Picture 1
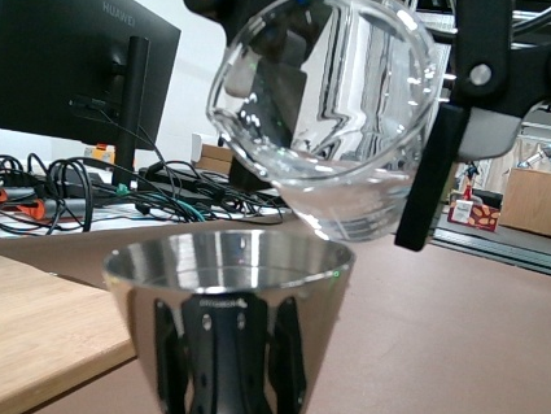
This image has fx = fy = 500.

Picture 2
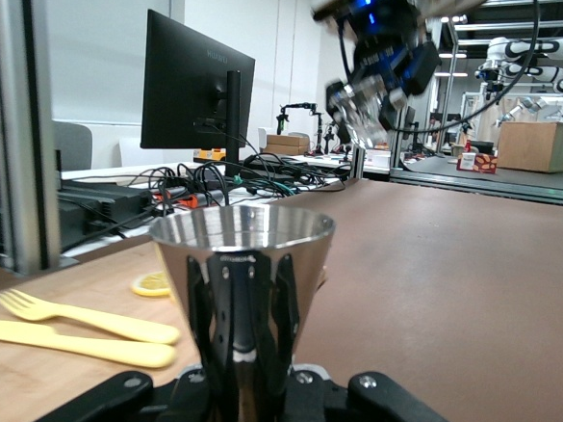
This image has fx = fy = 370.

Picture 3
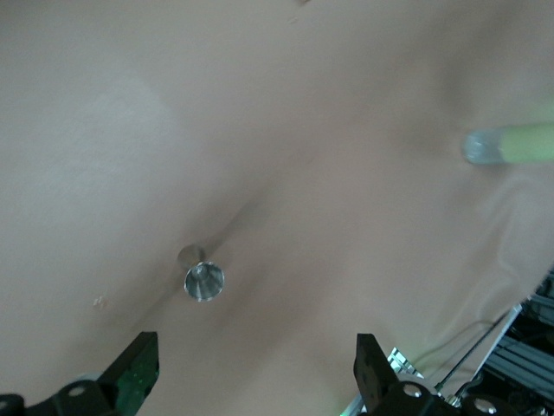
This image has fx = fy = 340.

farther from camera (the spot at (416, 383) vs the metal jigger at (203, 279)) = the metal jigger at (203, 279)
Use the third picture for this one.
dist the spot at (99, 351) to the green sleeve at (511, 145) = 30 inches
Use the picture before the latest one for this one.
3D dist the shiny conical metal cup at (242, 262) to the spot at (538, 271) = 24 inches
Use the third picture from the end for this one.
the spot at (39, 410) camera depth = 10 inches
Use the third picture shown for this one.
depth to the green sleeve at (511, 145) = 24 inches
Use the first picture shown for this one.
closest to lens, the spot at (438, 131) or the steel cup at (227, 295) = the steel cup at (227, 295)
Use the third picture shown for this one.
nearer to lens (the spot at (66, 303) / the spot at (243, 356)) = the spot at (66, 303)
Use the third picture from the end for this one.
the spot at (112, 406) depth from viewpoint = 11 inches
